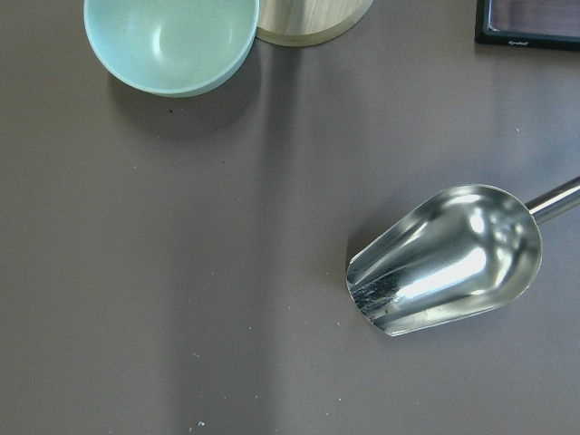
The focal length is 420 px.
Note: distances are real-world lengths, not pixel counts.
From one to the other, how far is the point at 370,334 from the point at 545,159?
211 millimetres

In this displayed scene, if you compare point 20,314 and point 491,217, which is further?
point 20,314

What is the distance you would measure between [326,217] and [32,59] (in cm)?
30.2

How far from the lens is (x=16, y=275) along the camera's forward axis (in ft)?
1.203

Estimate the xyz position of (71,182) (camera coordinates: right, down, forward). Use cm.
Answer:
(-19.4, -3.0, 37.0)

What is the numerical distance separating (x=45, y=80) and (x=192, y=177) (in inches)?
6.34

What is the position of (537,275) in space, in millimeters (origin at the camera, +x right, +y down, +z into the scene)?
(207, 50, 352)

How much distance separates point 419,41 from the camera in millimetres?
366

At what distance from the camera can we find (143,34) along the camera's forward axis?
0.358 meters

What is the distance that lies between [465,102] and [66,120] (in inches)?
13.81

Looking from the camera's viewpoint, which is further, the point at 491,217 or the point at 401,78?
the point at 401,78

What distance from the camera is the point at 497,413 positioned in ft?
1.138

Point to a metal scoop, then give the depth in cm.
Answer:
[449,262], 33.3 cm

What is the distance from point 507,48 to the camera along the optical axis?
14.27 inches

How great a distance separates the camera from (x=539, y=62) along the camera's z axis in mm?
361

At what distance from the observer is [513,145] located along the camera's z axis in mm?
358

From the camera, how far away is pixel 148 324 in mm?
361

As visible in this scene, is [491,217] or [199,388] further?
[199,388]
